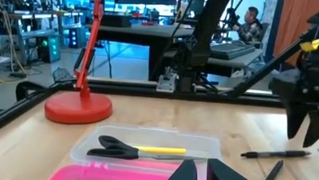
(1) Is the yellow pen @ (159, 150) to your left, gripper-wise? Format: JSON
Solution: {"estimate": true}
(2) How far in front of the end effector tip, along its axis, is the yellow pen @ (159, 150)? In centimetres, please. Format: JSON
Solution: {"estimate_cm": 31.3}
